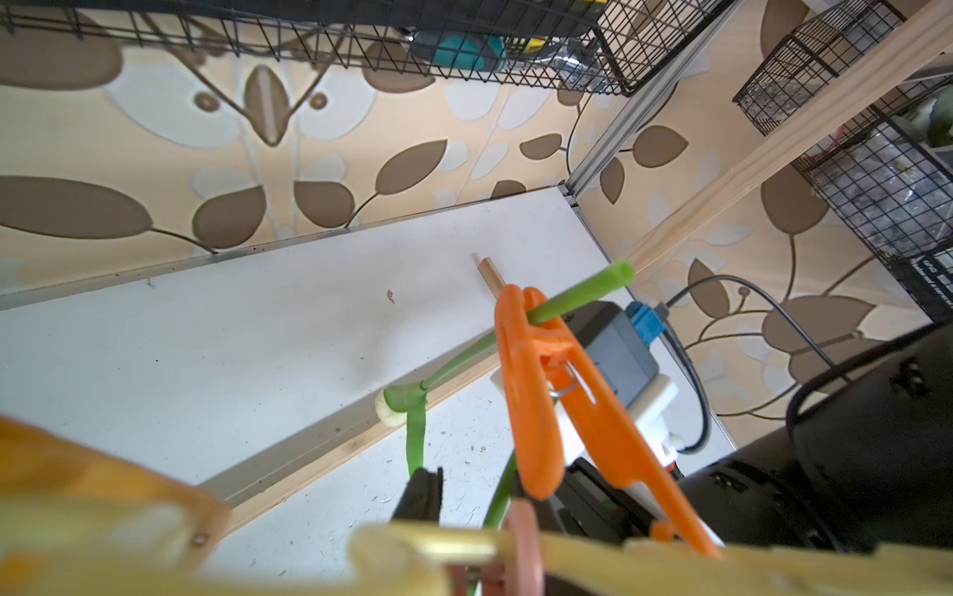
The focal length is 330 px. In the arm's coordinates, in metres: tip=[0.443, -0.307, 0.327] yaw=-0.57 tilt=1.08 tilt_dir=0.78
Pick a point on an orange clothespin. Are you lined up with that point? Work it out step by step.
Orange clothespin: pixel (520, 370)
Going straight down, the gripper lands at: (475, 485)
Offset right in the picture: about 0.002 m
Offset up in the picture: about 0.024 m
Picture right, in the arm's axes = (cos(yaw), sin(yaw)) = (cos(-0.57), sin(-0.57)) = (0.842, -0.540)
Picture up, in the arm's axes = (-sin(yaw), cos(yaw)) = (0.540, 0.842)
Move = offset right * picture right + offset up * picture up = 0.002 * (0.842, -0.540) + 0.024 * (0.540, 0.842) = (0.015, 0.019) m
Target = tip + move = (0.443, -0.307) + (0.015, 0.019) = (0.458, -0.288) m
Length of the move = sqrt(0.015^2 + 0.019^2) = 0.024 m
Lined up (within 0.02 m)? 0.024 >= 0.02, so no
